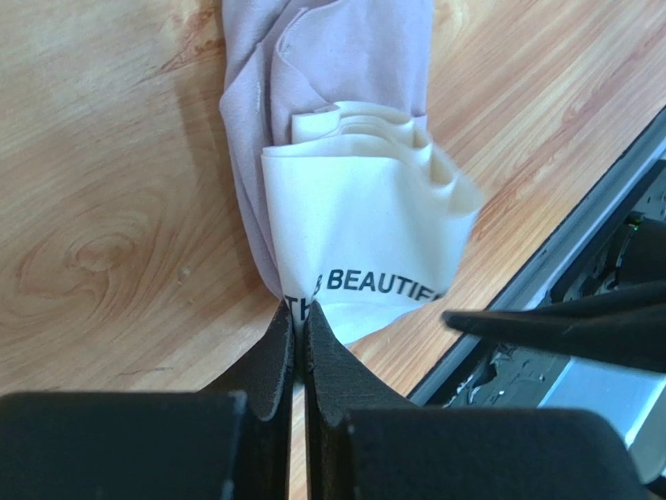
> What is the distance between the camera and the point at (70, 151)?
4 in
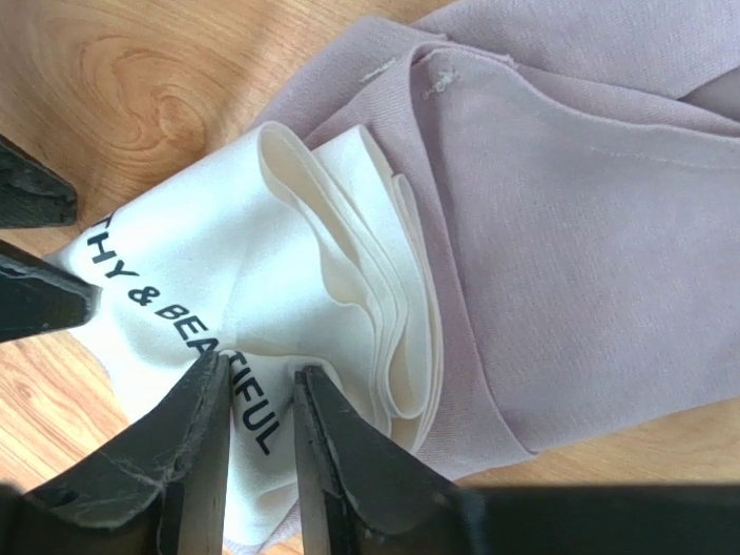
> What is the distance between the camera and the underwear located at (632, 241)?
5 in
